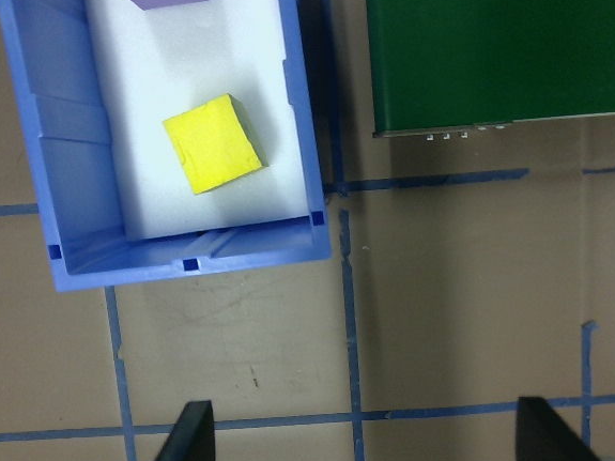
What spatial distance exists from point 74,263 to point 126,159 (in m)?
0.119

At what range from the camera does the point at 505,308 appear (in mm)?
504

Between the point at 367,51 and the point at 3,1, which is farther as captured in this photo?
the point at 367,51

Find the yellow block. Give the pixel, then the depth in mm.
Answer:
(214, 142), 399 mm

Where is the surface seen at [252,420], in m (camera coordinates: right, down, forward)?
(-0.059, 0.205, 0.535)

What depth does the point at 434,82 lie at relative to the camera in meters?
0.403

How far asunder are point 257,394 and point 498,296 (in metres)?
0.274

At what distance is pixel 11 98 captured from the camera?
0.497 m

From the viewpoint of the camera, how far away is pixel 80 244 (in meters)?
0.394

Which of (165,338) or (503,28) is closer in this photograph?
(503,28)

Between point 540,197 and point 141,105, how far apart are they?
0.391m

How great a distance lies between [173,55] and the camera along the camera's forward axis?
44.5cm

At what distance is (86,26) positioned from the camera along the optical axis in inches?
17.33

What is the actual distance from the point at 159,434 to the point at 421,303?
0.317 metres

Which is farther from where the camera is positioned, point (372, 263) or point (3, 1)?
point (372, 263)

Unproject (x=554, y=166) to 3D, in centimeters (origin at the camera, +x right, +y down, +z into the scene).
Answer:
(24.4, -6.3, 48.1)

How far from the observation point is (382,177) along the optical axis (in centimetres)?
49.1

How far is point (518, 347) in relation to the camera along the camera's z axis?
50.9cm
